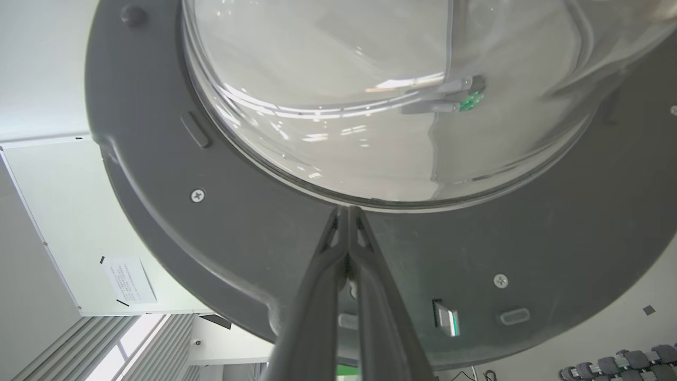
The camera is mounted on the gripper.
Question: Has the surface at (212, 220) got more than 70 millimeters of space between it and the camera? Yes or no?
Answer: Yes

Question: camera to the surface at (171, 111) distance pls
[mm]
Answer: That's 177 millimeters.

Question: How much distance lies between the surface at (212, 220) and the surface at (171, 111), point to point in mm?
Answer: I'd say 84 millimeters.

